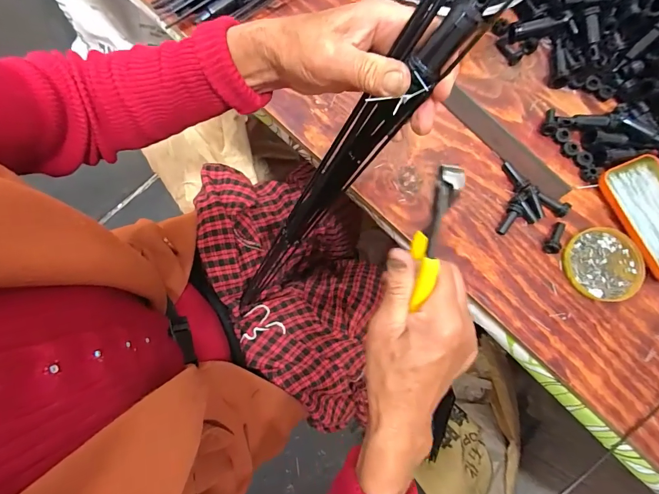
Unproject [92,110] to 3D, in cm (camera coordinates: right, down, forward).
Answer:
(-19.9, -11.5, 29.0)

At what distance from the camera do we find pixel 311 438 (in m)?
1.038

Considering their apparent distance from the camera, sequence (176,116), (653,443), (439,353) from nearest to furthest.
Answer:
(439,353), (176,116), (653,443)

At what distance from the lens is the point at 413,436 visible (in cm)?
25.7

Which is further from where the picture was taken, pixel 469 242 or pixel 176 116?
pixel 469 242

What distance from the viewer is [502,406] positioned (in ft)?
3.066

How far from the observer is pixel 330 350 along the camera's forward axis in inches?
21.22

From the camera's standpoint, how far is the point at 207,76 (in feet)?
0.920

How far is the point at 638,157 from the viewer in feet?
1.428

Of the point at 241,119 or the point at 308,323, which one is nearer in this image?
the point at 308,323

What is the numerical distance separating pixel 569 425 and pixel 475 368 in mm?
345

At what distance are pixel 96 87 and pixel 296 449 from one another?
3.381 feet

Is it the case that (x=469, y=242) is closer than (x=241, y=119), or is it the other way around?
(x=469, y=242)

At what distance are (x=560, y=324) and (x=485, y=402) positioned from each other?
2.504 feet

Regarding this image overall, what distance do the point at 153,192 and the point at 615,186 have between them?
1.229 meters

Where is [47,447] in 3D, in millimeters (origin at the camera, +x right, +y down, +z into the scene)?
(-131, 93, 161)

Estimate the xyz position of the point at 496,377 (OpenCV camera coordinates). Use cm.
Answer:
(44.8, 35.1, 97.2)

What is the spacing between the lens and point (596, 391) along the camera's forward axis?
0.396 meters

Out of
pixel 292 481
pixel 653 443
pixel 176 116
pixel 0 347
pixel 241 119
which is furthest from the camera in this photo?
pixel 292 481

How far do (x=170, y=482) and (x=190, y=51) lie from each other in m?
0.297

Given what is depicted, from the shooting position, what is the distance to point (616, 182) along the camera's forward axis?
43.9cm

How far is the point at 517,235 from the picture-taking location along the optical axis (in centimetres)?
42.6

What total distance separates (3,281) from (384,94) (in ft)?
0.765
